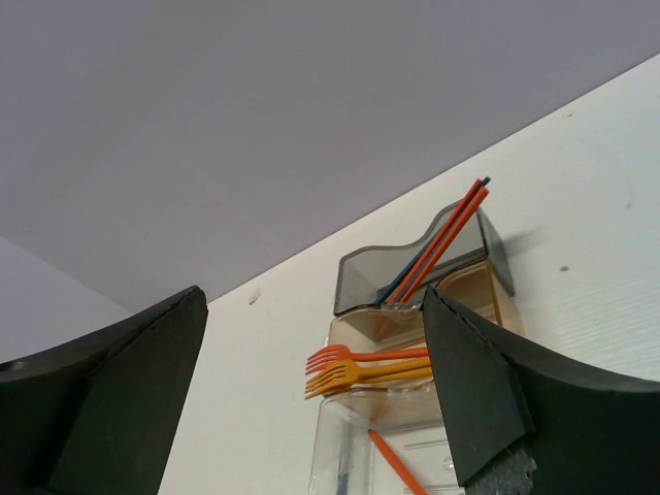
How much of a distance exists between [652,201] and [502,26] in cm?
22.6

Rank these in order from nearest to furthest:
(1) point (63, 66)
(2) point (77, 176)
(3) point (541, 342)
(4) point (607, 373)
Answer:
(4) point (607, 373) < (3) point (541, 342) < (1) point (63, 66) < (2) point (77, 176)

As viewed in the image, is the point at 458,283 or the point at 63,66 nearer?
the point at 458,283

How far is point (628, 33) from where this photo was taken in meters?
0.40

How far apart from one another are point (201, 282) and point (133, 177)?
229 millimetres

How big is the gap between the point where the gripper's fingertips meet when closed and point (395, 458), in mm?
234

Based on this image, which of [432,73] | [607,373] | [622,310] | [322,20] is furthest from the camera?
[432,73]

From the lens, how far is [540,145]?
0.44m

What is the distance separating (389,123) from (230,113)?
0.20m

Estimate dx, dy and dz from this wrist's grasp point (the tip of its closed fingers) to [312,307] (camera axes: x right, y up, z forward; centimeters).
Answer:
(-1.7, -5.7, 39.5)

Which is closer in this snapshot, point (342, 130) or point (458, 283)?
point (458, 283)

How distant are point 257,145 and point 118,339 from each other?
47.2 cm

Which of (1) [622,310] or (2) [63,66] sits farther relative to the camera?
(2) [63,66]

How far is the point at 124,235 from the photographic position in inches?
26.68

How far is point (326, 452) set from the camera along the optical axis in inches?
12.75

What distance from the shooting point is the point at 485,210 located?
43.8 centimetres

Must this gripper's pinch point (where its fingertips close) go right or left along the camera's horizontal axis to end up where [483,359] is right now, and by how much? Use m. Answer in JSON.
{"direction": "right", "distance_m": 0.042}

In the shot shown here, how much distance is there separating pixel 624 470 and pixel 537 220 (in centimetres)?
37.2

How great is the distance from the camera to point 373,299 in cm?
45.7

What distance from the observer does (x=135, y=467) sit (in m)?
0.10

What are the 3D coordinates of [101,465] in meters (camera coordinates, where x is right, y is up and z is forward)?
(-0.048, -0.044, 0.083)

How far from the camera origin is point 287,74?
18.30 inches

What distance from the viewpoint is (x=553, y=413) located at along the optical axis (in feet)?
0.21

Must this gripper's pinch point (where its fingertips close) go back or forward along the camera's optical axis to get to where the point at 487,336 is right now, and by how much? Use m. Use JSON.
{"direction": "back", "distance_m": 0.052}

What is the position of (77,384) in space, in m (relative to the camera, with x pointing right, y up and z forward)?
(-0.047, -0.024, 0.075)

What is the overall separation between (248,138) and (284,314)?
9.74 inches

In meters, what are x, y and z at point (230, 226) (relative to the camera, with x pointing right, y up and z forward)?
(-0.158, 0.043, 0.640)
